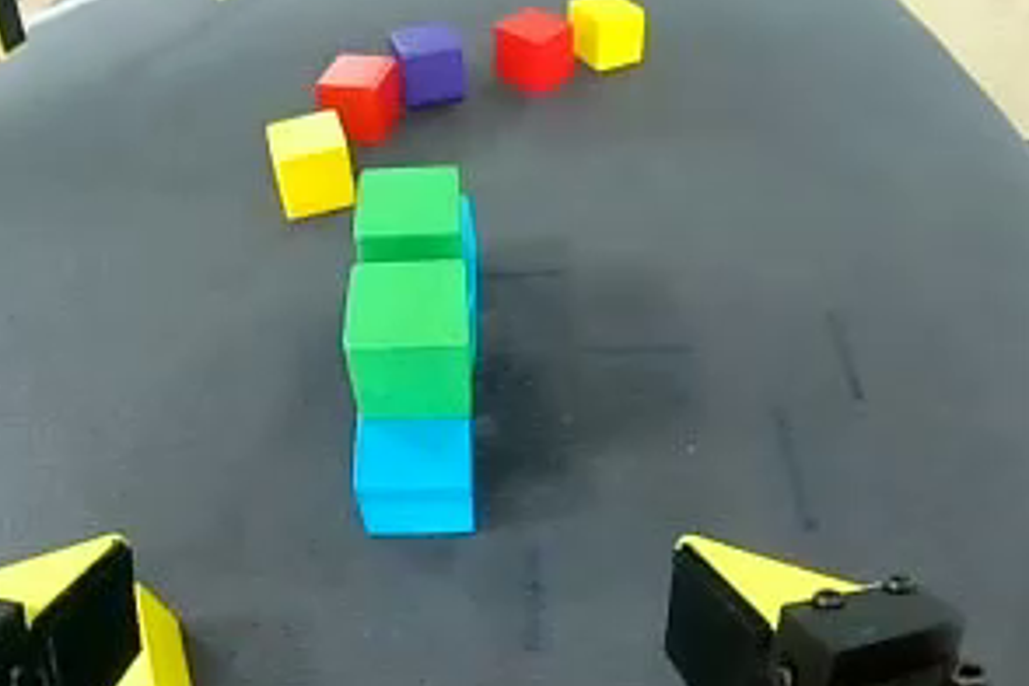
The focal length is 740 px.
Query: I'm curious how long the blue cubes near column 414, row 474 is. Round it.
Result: About 11 cm, I think.
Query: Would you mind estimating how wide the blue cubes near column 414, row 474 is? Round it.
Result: Close to 3 cm.
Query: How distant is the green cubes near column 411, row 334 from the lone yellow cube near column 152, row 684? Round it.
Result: Around 10 cm, point to point.
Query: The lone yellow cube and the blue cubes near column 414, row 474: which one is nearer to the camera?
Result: The lone yellow cube is closest.
